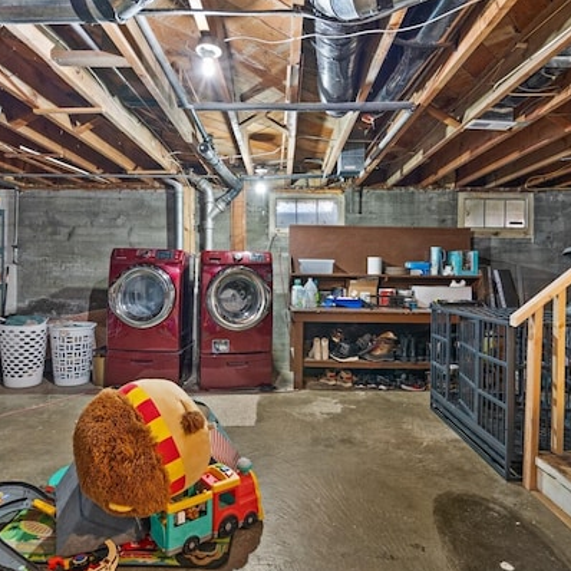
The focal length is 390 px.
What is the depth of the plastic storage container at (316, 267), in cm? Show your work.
Edges: (297, 266), (334, 267)
Physical span ≈ 42.1 cm
Apparent span = sqrt((334 - 297)^2 + (267 - 266)^2) = 37 px
Depth = focal length * physical span / apparent span = 390 * 42.1 / 37 = 443.8 cm
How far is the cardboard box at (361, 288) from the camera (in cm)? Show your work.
Edges: (347, 288), (378, 285)
Physical span ≈ 36.3 cm
Apparent span = sqrt((378 - 347)^2 + (288 - 285)^2) = 31 px
Depth = focal length * physical span / apparent span = 390 * 36.3 / 31 = 456.7 cm
